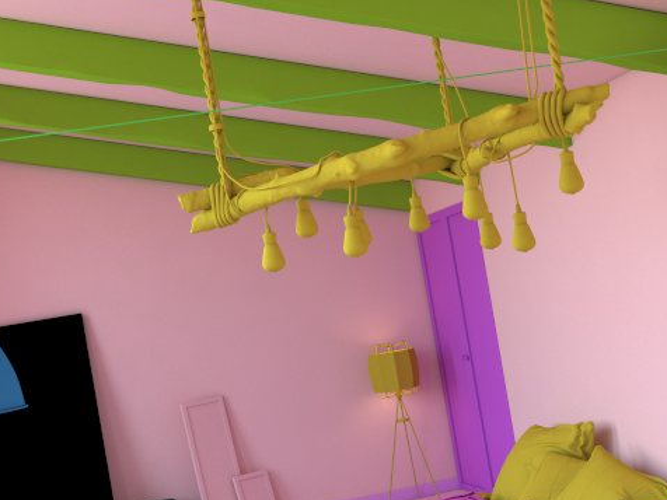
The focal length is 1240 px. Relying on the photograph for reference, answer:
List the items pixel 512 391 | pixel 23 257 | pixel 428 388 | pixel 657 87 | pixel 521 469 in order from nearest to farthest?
1. pixel 657 87
2. pixel 521 469
3. pixel 512 391
4. pixel 23 257
5. pixel 428 388

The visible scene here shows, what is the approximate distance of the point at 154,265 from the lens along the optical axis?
11.2m

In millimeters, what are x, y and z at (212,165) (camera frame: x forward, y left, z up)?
(11235, 1082, 750)

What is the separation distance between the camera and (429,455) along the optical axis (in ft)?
38.0

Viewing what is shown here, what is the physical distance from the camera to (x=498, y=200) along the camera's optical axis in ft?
31.5

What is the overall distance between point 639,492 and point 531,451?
1.22 m

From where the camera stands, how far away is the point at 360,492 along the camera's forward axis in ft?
37.4

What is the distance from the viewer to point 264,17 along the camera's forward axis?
692 cm

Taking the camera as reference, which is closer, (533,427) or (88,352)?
(533,427)

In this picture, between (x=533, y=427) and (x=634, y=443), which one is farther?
(x=533, y=427)

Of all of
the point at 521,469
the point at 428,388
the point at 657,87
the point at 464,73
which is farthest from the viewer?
the point at 428,388

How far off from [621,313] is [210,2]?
3216 millimetres

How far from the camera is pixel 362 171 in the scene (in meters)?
4.98

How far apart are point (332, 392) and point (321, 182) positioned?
649 centimetres

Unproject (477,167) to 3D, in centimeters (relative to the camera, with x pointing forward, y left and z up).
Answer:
(566, -66, 38)

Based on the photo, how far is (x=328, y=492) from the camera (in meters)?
11.3

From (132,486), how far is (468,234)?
369 cm

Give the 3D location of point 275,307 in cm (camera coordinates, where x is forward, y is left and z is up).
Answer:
(1138, 53, -53)

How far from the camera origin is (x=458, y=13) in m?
5.92

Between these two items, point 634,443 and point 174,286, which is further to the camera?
point 174,286

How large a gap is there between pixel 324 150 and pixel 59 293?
289 cm

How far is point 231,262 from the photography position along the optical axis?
11.3m

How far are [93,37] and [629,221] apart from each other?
11.2ft
